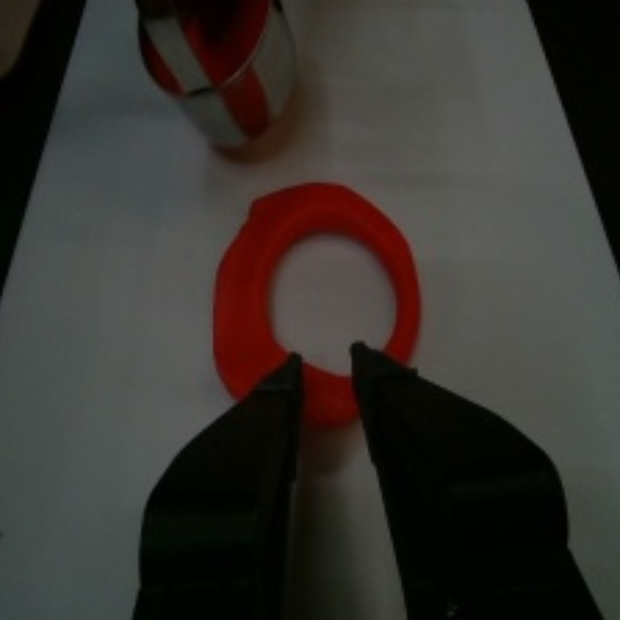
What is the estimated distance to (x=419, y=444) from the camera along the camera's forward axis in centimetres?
8.5

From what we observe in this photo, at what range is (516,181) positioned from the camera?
0.204 meters

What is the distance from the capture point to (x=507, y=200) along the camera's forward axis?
0.199 m

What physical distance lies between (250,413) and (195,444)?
1.5 cm

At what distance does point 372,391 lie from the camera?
0.119 m

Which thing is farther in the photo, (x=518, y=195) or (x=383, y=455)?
(x=518, y=195)

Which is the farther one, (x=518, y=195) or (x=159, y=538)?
(x=518, y=195)

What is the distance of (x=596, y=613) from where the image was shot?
6.4cm

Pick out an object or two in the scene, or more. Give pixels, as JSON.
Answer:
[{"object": "red dough ring", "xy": [239, 300]}]

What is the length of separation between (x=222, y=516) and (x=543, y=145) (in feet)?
0.694

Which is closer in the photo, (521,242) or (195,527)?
(195,527)

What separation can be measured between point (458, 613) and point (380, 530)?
0.239 ft

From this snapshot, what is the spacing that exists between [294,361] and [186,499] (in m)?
0.065

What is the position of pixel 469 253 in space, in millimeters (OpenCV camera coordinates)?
(70, -19, 187)

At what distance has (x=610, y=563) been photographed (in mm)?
140

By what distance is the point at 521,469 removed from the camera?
2.89 inches

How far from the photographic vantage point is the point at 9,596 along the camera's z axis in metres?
0.138

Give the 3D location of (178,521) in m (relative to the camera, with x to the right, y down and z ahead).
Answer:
(-0.022, 0.026, 0.072)
